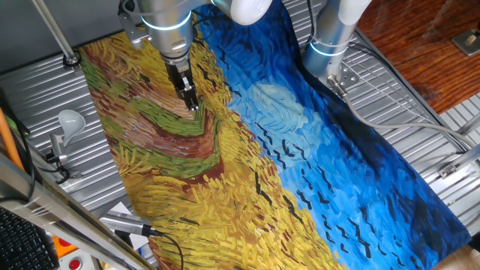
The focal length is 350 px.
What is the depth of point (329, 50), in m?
1.063
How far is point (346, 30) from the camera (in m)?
0.993
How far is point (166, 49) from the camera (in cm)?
73.1
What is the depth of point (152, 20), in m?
0.662
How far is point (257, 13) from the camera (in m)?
0.647
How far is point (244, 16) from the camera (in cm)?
63.0
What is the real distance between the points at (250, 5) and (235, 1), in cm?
2.8
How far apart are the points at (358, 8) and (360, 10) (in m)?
0.019
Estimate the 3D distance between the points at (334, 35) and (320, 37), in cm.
4.6
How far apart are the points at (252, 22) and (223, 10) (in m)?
0.058
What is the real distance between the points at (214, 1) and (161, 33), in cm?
12.9
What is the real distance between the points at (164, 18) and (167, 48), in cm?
8.4
